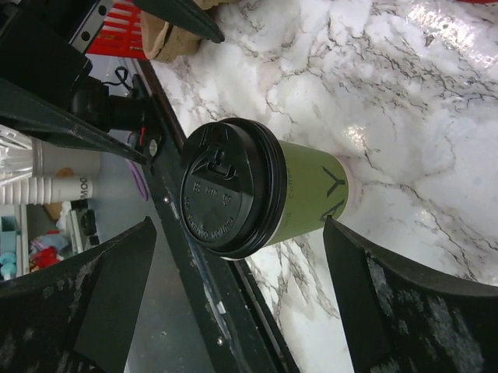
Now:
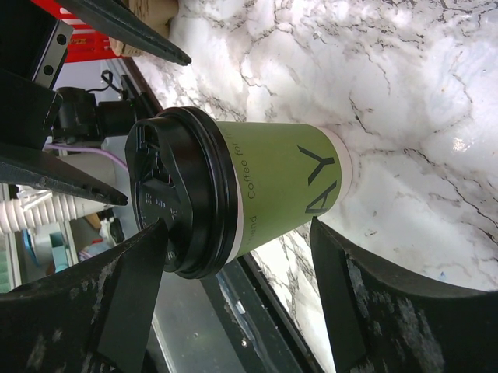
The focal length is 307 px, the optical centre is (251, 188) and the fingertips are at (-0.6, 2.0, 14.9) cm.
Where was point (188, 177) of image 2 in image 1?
[253, 173]
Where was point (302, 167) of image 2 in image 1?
[324, 182]
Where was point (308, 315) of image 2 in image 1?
[291, 316]
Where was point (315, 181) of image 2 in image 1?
[331, 195]
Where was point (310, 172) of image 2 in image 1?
[329, 187]
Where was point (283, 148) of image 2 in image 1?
[312, 166]
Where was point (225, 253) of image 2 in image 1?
[266, 239]
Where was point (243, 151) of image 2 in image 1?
[290, 163]
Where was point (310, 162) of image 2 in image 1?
[329, 180]
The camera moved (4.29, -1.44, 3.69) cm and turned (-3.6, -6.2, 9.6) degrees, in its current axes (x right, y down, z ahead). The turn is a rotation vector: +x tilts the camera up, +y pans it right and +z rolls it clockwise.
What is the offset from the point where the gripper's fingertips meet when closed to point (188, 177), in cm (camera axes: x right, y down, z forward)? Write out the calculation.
Match in image 1: (253, 173)
Lens distortion: small
With the camera's turn undone = (253, 173) rotated by (3.6, 6.2, -9.6) degrees = (282, 151)
Parallax in x = 282 - 188 = 94 px
Pixels from centre = 282 - 251 = 31 px
Depth = (focal length * move right - pixels from centre * move ahead) / parallax = (307 * 4.29 - 31 * 3.69) / 94 = (1317.03 - 114.39) / 94 = 1202.64 / 94 = 12.8 cm
Right of the camera = (x - centre x) * depth / focal length = (188 - 251) * 12.8 / 307 = -2.6 cm
Down from the camera = (y - centre y) * depth / focal length = (177 - 188) * 12.8 / 307 = -0.5 cm
Offset = (right, down, depth) - fingertips = (-2.6, -0.5, 12.8) - (-0.6, 2.0, 14.9) = (-2.0, -2.5, -2.1) cm
Between the fingers? no
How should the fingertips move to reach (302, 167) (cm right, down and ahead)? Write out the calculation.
Match in image 1: (324, 182)
Lens distortion: small
With the camera's turn undone = (324, 182) rotated by (3.6, 6.2, -9.6) degrees = (357, 147)
Parallax in x = 357 - 302 = 55 px
Pixels from centre = 357 - 251 = 106 px
Depth = (focal length * move right - pixels from centre * move ahead) / parallax = (307 * 4.29 - 106 * 3.69) / 55 = (1317.03 - 391.14) / 55 = 925.89 / 55 = 16.8 cm
Right of the camera = (x - centre x) * depth / focal length = (302 - 251) * 16.8 / 307 = 2.8 cm
Down from the camera = (y - centre y) * depth / focal length = (167 - 188) * 16.8 / 307 = -1.1 cm
Offset = (right, down, depth) - fingertips = (2.8, -1.1, 16.8) - (-0.6, 2.0, 14.9) = (3.4, -3.1, 1.9) cm
Between the fingers? no
